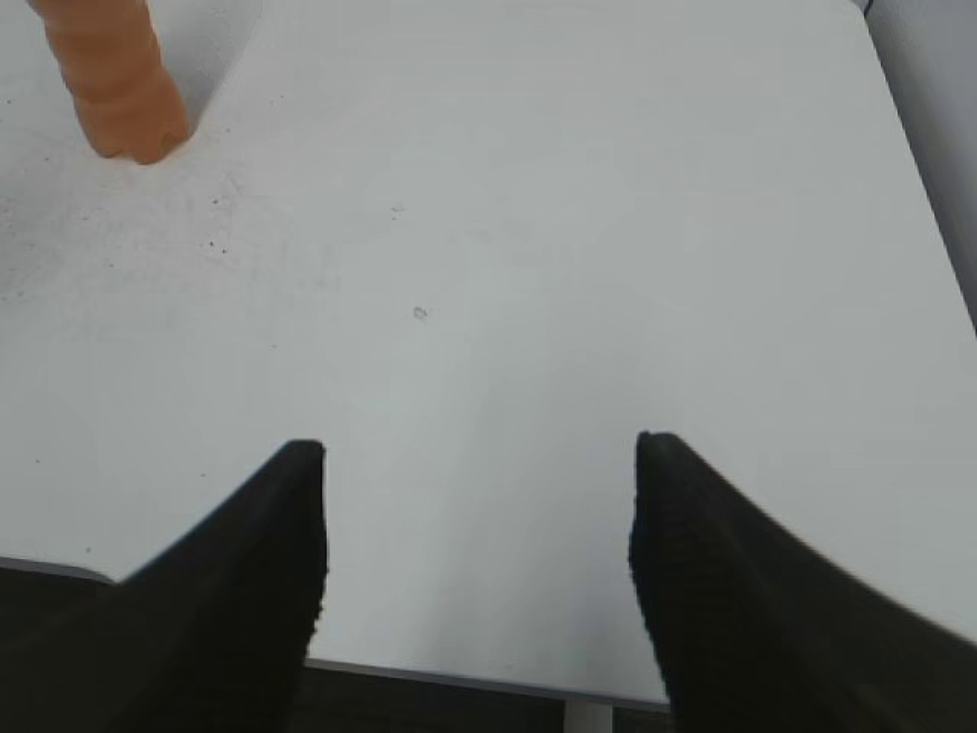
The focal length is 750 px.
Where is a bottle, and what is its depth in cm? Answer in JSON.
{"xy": [103, 38], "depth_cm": 40.3}
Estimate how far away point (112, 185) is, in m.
0.467
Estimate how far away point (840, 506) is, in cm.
36.8
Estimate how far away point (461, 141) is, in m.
0.512
